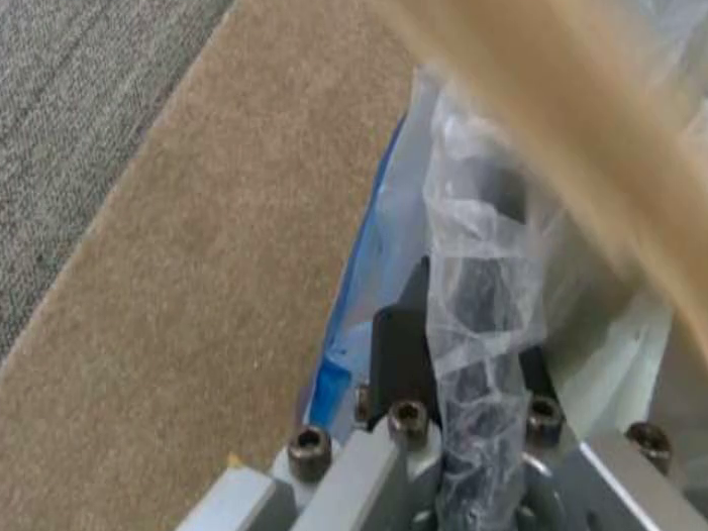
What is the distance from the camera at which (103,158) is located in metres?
0.45

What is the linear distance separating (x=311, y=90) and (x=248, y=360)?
21.9 cm

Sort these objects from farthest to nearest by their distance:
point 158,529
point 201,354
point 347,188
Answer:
1. point 347,188
2. point 201,354
3. point 158,529

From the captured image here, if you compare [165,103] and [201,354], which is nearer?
[201,354]

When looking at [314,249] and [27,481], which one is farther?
[314,249]

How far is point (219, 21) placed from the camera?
0.52 m

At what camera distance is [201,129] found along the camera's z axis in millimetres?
467

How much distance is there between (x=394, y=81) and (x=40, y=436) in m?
0.39

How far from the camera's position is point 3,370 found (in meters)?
0.37

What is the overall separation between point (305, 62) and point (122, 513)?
13.70 inches

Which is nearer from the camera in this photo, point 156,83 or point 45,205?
point 45,205

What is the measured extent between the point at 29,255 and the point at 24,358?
0.07 m

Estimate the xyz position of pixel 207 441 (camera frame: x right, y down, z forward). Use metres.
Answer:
(-0.107, 0.098, 0.368)

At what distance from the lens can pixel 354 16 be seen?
1.795 ft

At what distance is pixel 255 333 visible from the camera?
0.40 metres

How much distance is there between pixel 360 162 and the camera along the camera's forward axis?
47.8 cm

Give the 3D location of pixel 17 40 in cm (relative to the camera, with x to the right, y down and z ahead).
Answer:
(-30.6, -15.3, 48.1)

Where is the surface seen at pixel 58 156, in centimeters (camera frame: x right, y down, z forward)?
(-25.1, -6.9, 44.2)

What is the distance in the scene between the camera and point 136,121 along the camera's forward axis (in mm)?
465

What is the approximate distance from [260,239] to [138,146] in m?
0.13

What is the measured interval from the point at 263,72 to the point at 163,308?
0.21m

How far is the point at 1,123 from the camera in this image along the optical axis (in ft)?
1.47

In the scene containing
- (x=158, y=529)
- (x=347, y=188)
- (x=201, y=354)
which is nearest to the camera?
(x=158, y=529)
